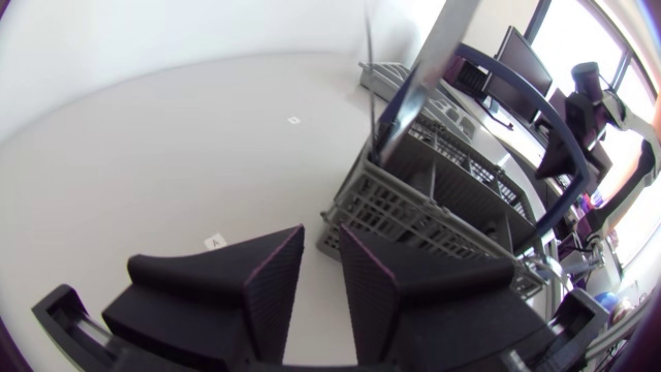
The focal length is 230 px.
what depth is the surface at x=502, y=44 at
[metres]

0.833 metres

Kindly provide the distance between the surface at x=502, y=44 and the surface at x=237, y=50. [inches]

50.2 inches

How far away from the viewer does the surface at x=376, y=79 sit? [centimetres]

54.0 centimetres

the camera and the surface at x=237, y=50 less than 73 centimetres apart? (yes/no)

Yes

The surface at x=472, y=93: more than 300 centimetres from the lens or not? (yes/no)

No

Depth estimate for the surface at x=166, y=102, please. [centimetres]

30.0 centimetres

